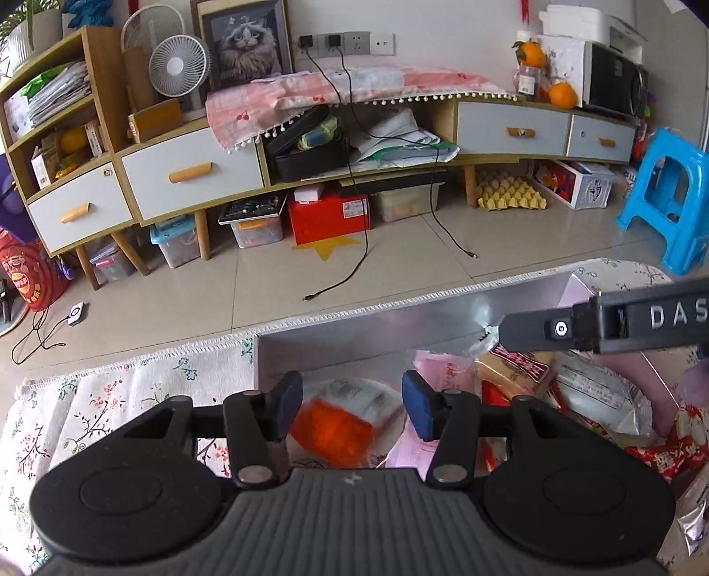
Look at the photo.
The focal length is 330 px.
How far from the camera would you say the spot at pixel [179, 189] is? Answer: 74.2 cm
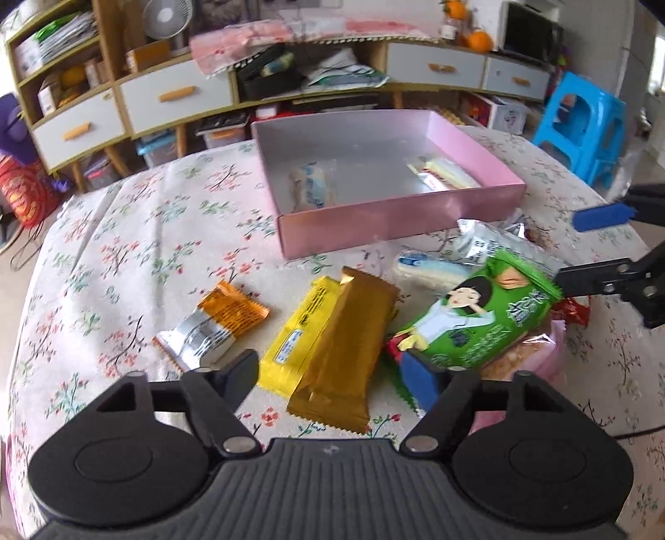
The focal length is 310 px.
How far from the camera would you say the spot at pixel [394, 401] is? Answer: 17.4 cm
